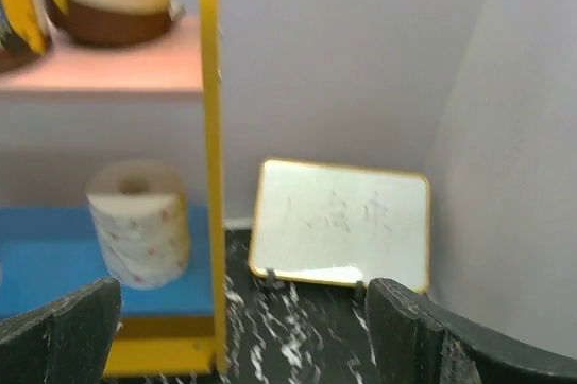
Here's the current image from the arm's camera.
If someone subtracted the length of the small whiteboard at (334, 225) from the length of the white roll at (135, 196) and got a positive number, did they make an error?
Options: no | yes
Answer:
yes
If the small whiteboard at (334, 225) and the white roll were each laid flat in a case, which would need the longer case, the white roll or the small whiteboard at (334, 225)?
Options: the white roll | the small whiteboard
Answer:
the small whiteboard
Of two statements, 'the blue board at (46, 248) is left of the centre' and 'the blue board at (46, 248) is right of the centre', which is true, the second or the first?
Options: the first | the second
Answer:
the first
